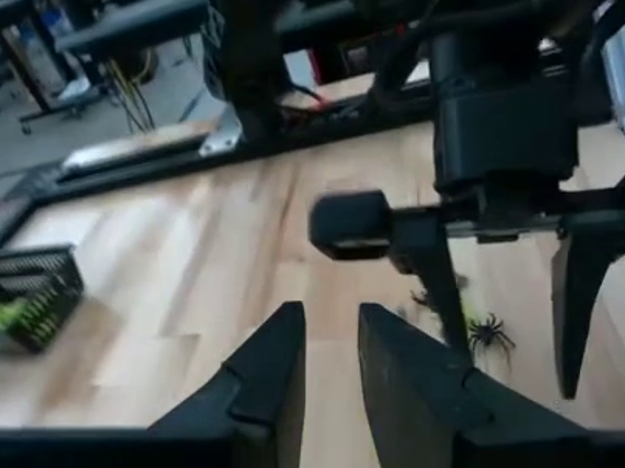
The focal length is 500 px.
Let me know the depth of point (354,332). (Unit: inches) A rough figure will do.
Roughly 14 in
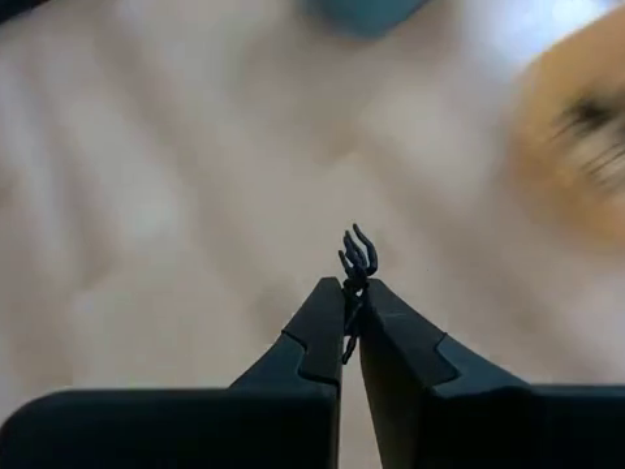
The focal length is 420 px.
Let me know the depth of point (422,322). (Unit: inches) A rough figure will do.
Roughly 3 in
